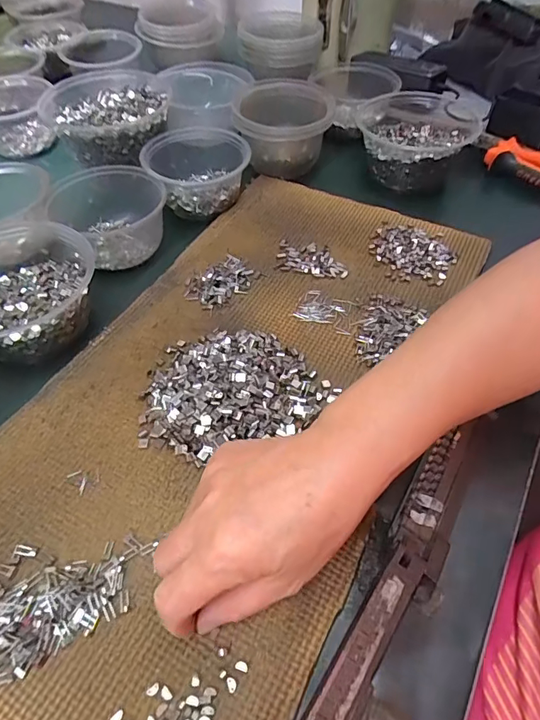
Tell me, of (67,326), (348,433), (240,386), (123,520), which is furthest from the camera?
(67,326)

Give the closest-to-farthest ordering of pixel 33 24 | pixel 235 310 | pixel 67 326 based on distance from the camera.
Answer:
pixel 67 326
pixel 235 310
pixel 33 24

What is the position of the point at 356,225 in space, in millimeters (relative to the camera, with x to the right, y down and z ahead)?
(90, -141, 469)

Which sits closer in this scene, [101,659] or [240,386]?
[101,659]

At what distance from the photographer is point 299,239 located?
457 millimetres

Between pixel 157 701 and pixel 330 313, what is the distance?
29.3cm

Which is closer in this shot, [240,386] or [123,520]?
[123,520]

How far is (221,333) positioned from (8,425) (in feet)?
0.572

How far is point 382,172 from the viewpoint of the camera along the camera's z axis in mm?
511

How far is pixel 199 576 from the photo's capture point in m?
0.208

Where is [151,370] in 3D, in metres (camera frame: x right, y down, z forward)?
(-0.095, 0.008, 0.363)

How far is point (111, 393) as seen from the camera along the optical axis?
13.85 inches

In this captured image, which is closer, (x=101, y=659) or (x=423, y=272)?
(x=101, y=659)

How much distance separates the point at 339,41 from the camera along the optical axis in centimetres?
66.4

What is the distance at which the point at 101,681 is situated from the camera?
0.237m

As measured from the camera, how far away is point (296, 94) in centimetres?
54.1

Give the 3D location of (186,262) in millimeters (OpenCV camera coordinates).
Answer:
(-81, -95, 439)

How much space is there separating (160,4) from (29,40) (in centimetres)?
36.7

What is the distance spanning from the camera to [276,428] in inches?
12.51

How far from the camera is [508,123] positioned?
543 millimetres

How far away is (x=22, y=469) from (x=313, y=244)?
319 millimetres

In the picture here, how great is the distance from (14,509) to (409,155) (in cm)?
48.2

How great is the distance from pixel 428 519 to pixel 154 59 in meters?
0.757
